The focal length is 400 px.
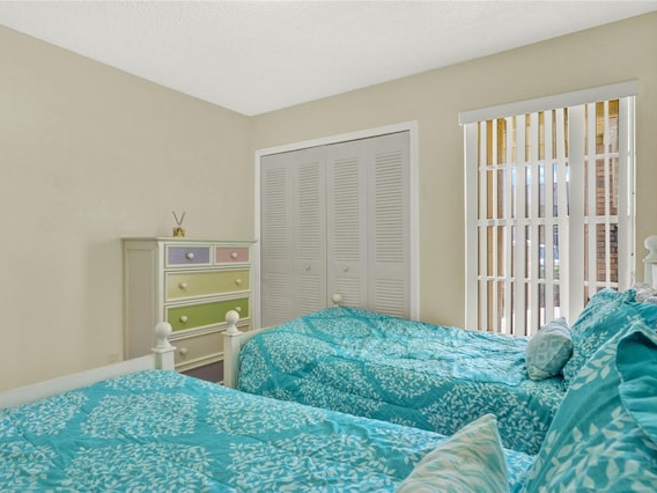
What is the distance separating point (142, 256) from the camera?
2.84 meters

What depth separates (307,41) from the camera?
2.54m

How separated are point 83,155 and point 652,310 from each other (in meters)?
3.19

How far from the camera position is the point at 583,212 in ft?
8.05

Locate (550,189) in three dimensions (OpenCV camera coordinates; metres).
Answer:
(1.42, -0.37, 2.56)

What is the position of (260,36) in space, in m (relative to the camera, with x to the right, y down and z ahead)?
(-0.42, -1.31, 2.48)

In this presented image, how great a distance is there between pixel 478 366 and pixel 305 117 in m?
2.66

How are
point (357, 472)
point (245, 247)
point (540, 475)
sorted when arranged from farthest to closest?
point (245, 247)
point (357, 472)
point (540, 475)

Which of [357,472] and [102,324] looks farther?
[102,324]

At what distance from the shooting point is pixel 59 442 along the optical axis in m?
1.11

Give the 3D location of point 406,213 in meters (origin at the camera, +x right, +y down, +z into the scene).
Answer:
(0.61, -0.26, 3.12)

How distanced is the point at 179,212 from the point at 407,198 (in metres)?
1.87

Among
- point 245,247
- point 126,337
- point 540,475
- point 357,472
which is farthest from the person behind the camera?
point 245,247

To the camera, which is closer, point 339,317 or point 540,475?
point 540,475

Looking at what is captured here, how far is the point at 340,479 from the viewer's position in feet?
3.13

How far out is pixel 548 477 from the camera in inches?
23.3

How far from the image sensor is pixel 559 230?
2531mm

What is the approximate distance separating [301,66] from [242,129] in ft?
4.08

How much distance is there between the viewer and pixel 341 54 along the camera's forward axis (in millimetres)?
2728

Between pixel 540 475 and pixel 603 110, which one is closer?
pixel 540 475

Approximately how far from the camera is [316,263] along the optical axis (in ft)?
11.8

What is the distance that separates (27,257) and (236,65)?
6.10 ft

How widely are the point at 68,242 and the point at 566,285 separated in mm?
3233
